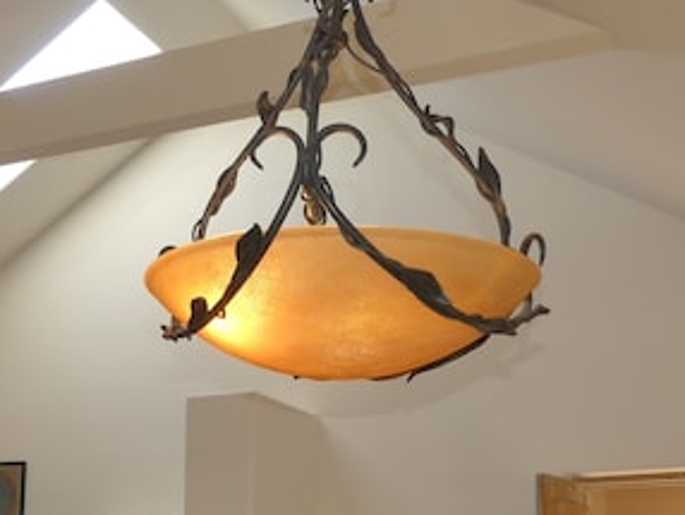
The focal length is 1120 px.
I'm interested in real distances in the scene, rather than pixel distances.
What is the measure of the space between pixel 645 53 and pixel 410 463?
91.8 inches

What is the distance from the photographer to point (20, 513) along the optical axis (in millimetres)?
5468

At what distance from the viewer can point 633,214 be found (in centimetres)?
478

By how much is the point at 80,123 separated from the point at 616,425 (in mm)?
2426

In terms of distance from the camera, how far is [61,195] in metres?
5.79

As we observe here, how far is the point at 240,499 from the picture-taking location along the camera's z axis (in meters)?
4.28

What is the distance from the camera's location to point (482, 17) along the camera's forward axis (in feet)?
10.7

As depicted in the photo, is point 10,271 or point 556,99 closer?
point 556,99

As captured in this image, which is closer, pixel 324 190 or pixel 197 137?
pixel 324 190

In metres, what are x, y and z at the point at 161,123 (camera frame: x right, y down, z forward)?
(-0.62, -0.45, 3.82)

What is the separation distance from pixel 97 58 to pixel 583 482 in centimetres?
295

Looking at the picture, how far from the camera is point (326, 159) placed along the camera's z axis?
541 centimetres

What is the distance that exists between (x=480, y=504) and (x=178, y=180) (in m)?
2.29

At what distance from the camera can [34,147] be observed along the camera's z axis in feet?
13.1

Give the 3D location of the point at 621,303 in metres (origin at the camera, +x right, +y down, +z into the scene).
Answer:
(1.15, 0.19, 4.71)

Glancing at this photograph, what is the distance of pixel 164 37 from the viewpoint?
5253mm

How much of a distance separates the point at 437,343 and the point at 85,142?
2377 mm

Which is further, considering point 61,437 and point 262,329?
point 61,437

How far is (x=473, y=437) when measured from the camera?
4.76m

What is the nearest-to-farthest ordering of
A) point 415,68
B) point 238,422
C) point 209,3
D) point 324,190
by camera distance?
point 324,190
point 415,68
point 238,422
point 209,3

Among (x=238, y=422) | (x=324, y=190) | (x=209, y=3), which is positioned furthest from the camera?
(x=209, y=3)

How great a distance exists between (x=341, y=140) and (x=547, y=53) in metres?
2.28

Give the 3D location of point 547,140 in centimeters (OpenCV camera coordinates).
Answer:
(81, -46, 456)
